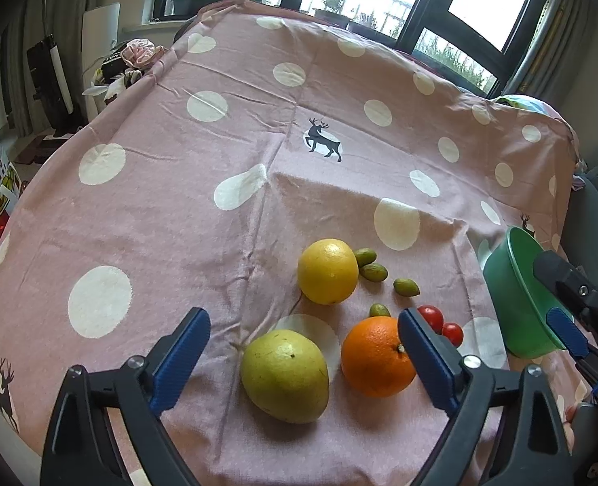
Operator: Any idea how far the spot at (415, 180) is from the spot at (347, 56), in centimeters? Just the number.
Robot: 32.5
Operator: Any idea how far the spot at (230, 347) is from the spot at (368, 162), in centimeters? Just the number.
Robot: 34.8
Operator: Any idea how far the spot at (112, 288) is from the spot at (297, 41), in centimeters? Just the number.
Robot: 56.0
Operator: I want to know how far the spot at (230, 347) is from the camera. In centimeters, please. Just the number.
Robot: 14.3
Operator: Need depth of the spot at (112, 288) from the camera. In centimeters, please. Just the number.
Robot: 16.5
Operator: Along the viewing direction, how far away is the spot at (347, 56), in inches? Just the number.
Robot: 17.0
